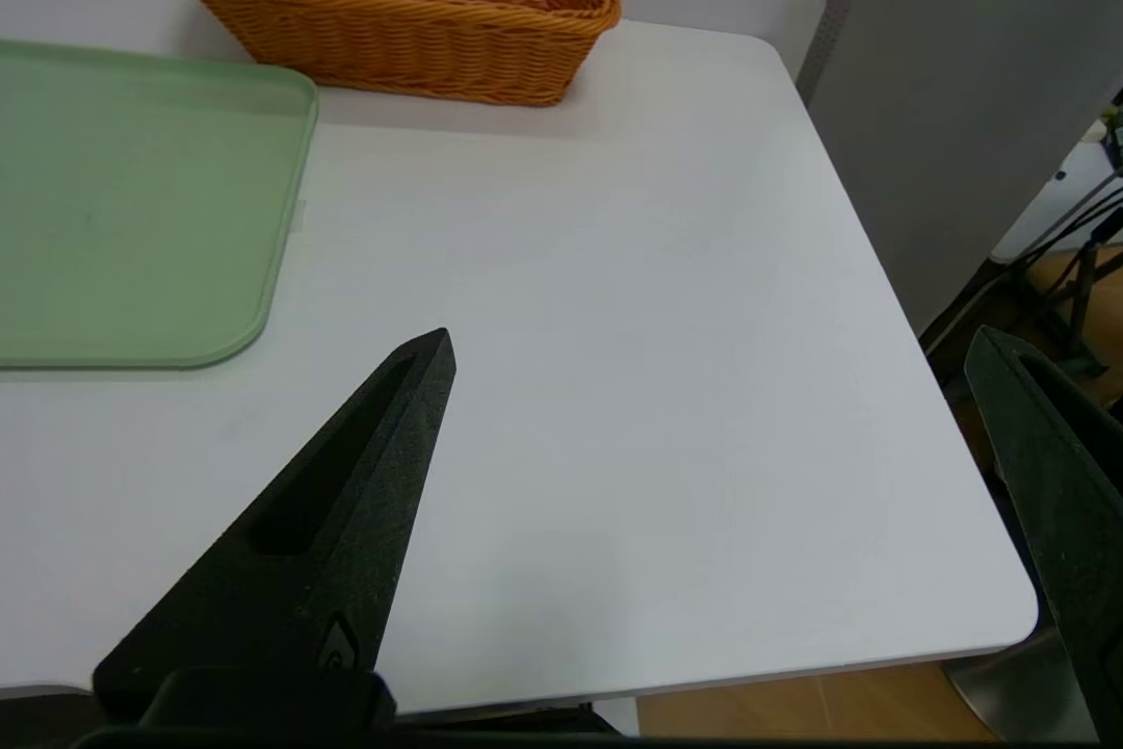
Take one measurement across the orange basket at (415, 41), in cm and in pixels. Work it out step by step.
Physical size ≈ 23.7 cm
Edges: (250, 53), (589, 53)
Size in the image = 589 - 250 = 339 px
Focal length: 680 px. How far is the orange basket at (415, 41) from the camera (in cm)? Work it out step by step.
Depth = focal length · physical size / size in the image = 680 · 23.7 / 339 = 47.5 cm
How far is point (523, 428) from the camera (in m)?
0.357
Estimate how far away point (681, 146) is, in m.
0.538
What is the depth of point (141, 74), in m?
0.461
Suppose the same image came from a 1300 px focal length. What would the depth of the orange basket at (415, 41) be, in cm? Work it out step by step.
Depth = focal length · physical size / size in the image = 1300 · 23.7 / 339 = 90.9 cm
